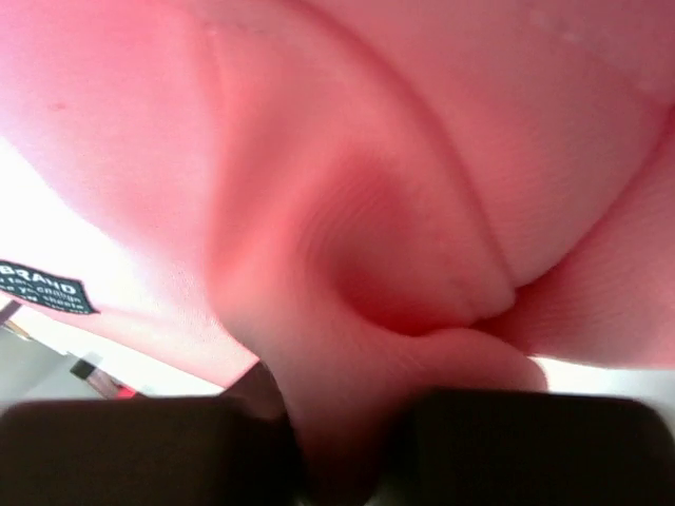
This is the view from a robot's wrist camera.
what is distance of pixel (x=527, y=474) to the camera 30mm
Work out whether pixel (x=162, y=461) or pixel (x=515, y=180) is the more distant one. pixel (x=515, y=180)
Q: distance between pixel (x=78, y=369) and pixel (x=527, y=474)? 787mm
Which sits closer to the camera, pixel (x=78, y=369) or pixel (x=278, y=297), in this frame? pixel (x=278, y=297)
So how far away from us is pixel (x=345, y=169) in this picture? 86mm
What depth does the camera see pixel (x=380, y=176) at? 86mm
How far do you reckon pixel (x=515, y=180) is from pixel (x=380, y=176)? 29mm
